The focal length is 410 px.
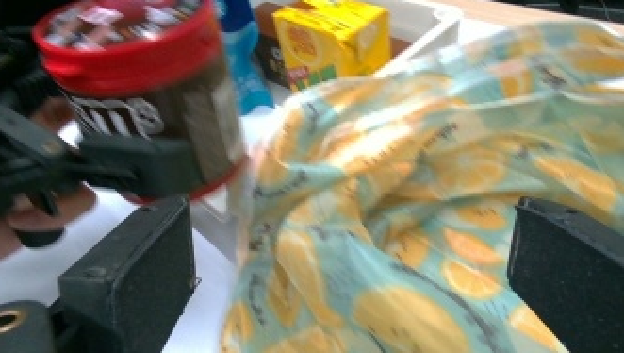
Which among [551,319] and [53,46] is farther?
[53,46]

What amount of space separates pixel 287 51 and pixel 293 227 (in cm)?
13.8

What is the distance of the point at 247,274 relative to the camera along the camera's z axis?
0.238 meters

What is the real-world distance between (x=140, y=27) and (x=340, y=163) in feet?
0.344

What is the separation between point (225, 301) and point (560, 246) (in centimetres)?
20.5

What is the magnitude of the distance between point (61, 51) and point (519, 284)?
0.156 metres

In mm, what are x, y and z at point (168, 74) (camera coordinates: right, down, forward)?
(-51, -36, 147)

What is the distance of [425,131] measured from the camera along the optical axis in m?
0.214

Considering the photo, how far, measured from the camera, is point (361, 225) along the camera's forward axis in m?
0.191

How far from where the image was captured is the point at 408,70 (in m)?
0.227

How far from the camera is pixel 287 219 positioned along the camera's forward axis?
201mm

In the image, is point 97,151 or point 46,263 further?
point 46,263

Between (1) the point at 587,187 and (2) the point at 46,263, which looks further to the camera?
(2) the point at 46,263

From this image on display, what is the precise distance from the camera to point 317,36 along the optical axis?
247mm

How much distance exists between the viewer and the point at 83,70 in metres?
0.141

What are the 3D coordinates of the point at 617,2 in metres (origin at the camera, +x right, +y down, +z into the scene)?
(1.195, -0.678, 1.608)

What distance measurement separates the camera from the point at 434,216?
10.11 inches

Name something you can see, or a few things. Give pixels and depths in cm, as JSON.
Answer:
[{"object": "tub", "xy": [142, 68], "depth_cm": 14.2}, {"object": "cloth", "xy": [443, 248], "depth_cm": 24.6}]
